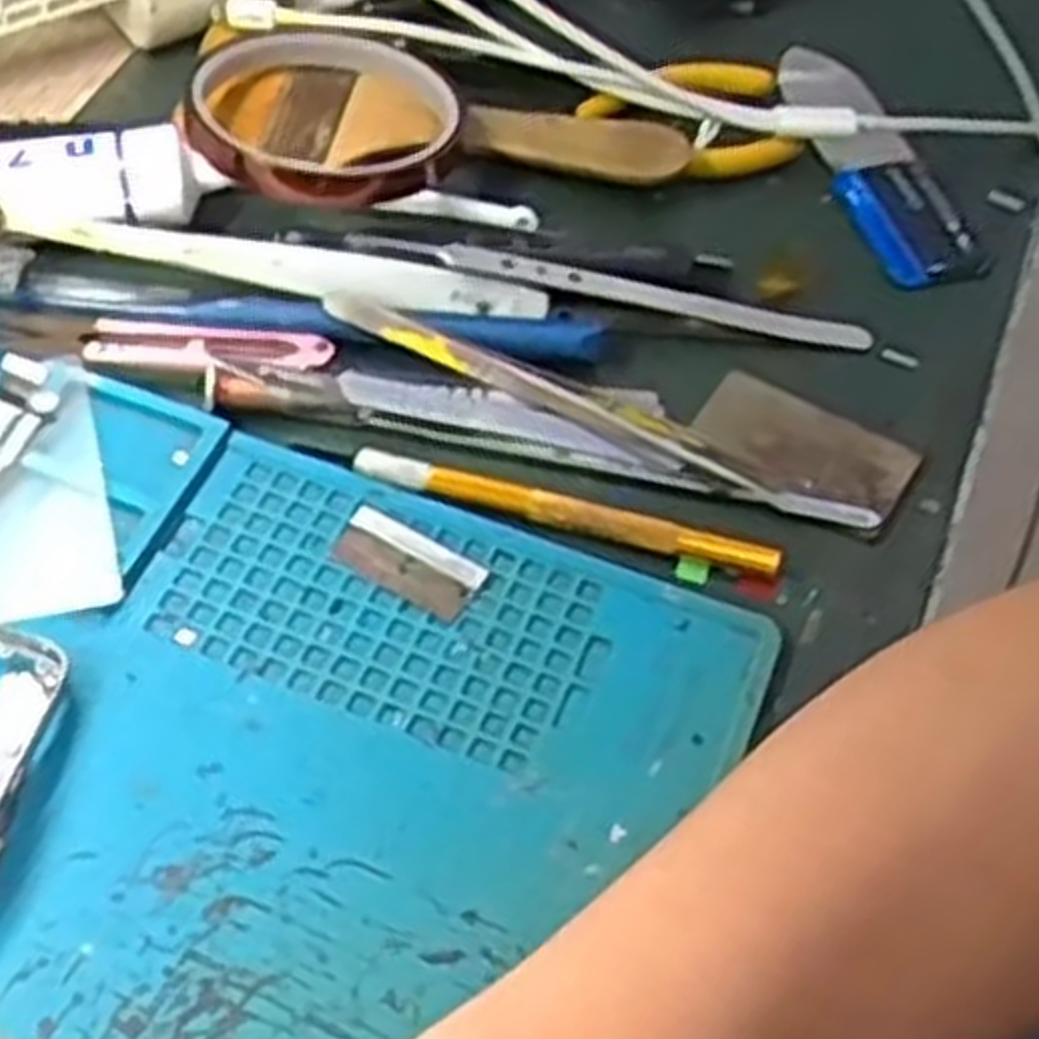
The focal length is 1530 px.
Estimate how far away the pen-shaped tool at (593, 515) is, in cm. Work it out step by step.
Edge pixels: (353, 459), (782, 567)
Actual size parallel to the image plane ≈ 11.8 cm
Apparent size = √((782 - 353)² + (567 - 459)²) = 442 px
Distance from the camera = focal length · actual size / apparent size = 1530 · 11.8 / 442 = 40.8 cm
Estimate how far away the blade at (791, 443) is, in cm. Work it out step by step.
Edge pixels: (697, 413), (898, 504)
Actual size parallel to the image plane ≈ 6.2 cm
Apparent size = √((898 - 697)² + (504 - 413)²) = 221 px
Distance from the camera = focal length · actual size / apparent size = 1530 · 6.2 / 221 = 42.9 cm
